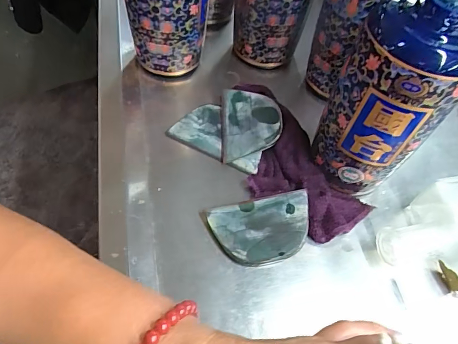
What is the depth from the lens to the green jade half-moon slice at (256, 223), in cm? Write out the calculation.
Opposite edges: (205, 221), (308, 199)
Real size parallel to the image plane ≈ 9.0 cm
Size in the image = √((308 − 205)² + (221 − 199)²) = 105 px
Focal length ≈ 380 px
Distance = focal length × real size / size in the image = 380 × 9.0 / 105 = 32.6 cm
